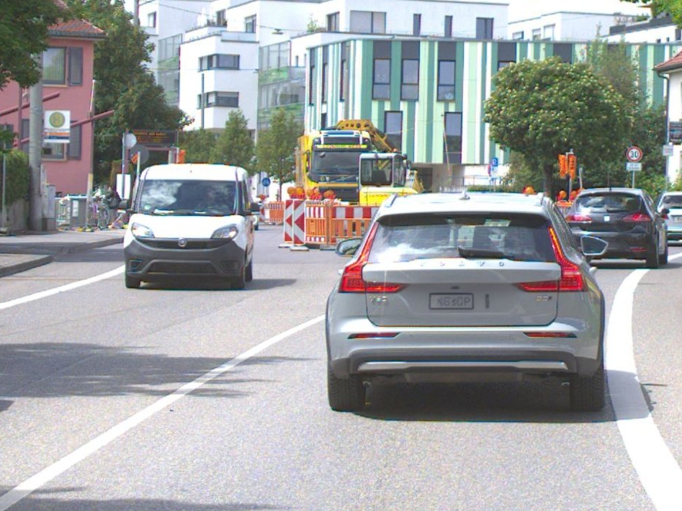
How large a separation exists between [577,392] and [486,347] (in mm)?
1126

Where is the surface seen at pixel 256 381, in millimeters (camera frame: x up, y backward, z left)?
(-976, -19381, 663)

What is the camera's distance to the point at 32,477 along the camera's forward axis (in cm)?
1292

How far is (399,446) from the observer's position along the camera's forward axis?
14830mm

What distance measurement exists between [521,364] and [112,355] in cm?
756

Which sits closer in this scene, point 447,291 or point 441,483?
point 441,483

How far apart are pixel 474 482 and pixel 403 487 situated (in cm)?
40

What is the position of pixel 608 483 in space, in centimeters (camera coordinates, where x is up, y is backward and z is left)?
(-119, -1294, -140)

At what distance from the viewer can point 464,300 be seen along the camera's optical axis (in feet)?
50.7

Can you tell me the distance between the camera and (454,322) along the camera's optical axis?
15426mm

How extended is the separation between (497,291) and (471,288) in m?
0.17

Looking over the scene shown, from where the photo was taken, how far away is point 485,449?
47.5ft

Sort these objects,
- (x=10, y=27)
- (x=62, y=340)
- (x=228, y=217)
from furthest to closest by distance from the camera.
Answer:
(x=10, y=27) → (x=228, y=217) → (x=62, y=340)

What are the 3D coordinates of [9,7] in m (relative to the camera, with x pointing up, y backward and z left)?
(5.40, -54.07, 7.26)

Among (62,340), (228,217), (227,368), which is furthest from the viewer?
(228,217)

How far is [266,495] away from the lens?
12269 mm

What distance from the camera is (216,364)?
21123mm

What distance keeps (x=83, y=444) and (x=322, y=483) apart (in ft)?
7.40

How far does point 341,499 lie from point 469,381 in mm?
3562

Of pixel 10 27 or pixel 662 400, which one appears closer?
pixel 662 400

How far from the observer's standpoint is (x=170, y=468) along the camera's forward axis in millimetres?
13318

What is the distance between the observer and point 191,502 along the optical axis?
12.0m

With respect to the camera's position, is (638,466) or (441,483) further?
(638,466)
